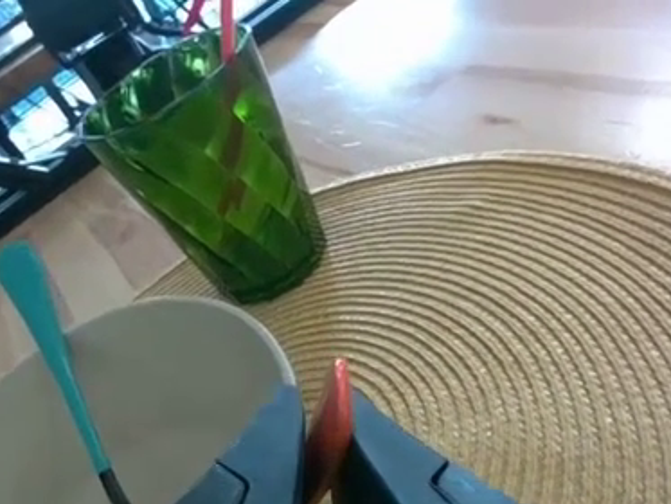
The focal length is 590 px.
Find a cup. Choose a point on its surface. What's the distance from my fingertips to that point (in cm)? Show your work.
Where the fingertips would meet: pixel (327, 420), depth ~ 10.9 cm
Cup: pixel (184, 132), depth ~ 23.1 cm
Forward = object depth - fingertip depth = 23.1 - 10.9 = 12.2 cm
Right of the fingertips ~ -4.5 cm
Down from the fingertips ~ -9.3 cm
Distance = sqrt(forward**2 + right**2 + down**2) = sqrt(12.2**2 + (-4.5)**2 + (-9.3)**2) = 16.0 cm
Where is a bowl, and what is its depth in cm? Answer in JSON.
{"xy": [178, 360], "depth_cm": 23.2}
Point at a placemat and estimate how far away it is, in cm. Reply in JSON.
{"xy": [580, 317], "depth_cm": 21.2}
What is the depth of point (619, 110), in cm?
28.3
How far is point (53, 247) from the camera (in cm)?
49.2
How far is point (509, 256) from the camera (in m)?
0.248
